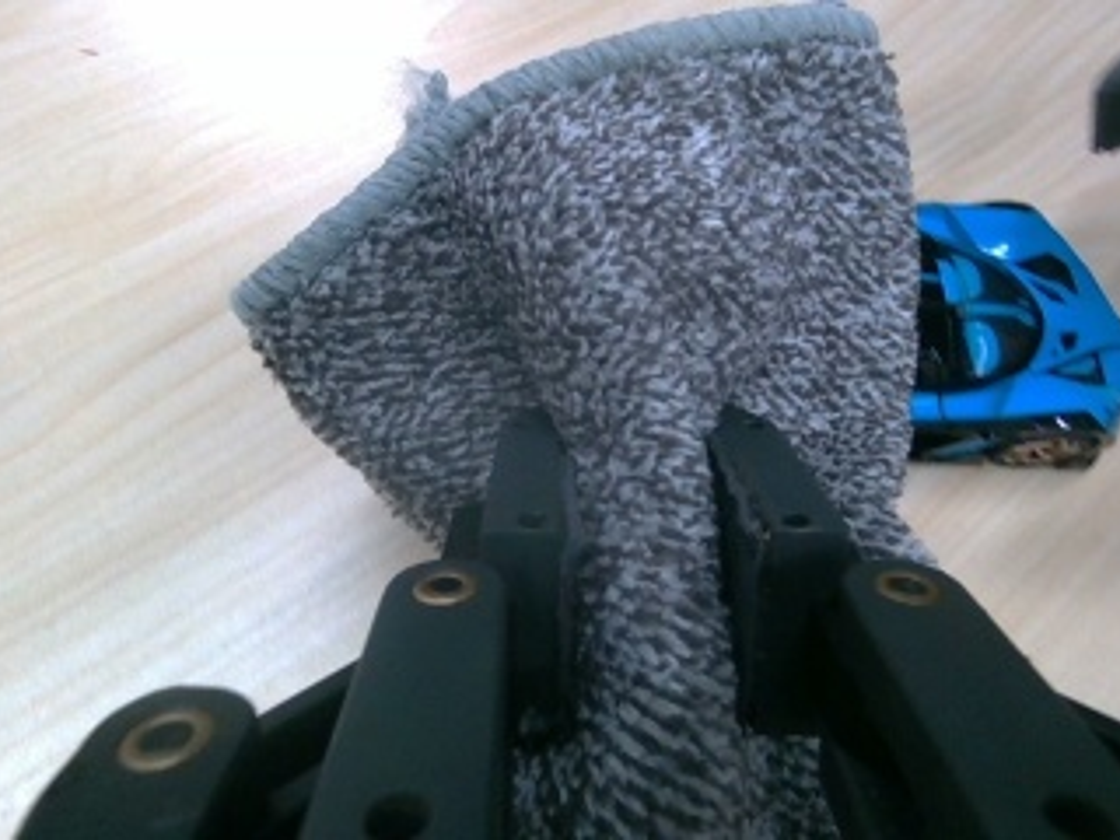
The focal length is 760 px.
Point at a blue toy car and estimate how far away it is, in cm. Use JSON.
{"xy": [1020, 397], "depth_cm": 17.8}
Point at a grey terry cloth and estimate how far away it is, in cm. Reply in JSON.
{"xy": [617, 250], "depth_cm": 8.7}
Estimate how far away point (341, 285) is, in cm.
9.6
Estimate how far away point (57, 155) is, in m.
0.203
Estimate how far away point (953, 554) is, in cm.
18.6
